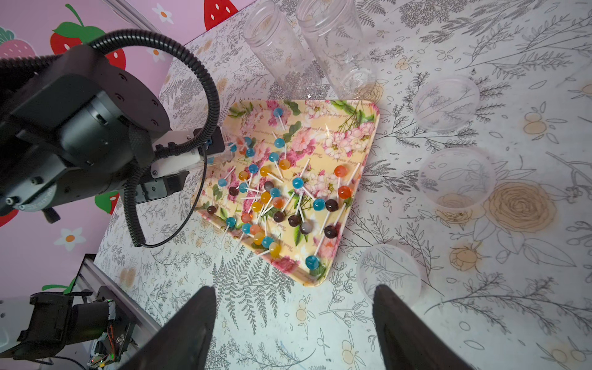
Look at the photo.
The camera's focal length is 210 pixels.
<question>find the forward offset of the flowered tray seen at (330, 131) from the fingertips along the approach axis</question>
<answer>22 centimeters</answer>
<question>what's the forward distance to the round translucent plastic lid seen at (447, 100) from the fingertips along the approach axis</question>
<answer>17 centimeters</answer>
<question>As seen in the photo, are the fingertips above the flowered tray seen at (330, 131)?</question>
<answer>No</answer>
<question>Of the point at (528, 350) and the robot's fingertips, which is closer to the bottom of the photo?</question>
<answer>The point at (528, 350)</answer>
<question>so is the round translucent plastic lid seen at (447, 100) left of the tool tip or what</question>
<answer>No</answer>
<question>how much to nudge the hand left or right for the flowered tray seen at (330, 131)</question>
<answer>Right 5 centimeters</answer>
